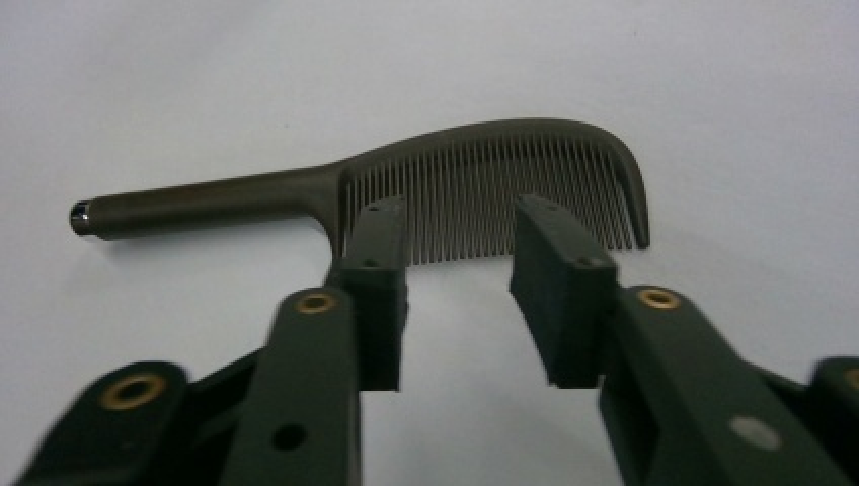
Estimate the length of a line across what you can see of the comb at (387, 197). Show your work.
True size ≈ 21.5 cm
Opposite edges: (71, 221), (641, 179)
Apparent size = √((641 − 71)² + (221 − 179)²) = 572 px
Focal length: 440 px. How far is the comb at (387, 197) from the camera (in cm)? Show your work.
Depth = focal length × true size / apparent size = 440 × 21.5 / 572 = 16.5 cm
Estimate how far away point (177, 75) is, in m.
0.23
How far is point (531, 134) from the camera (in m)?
0.16
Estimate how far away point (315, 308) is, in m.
0.07
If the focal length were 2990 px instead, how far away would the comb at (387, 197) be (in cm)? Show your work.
Depth = focal length × true size / apparent size = 2990 × 21.5 / 572 = 112.4 cm
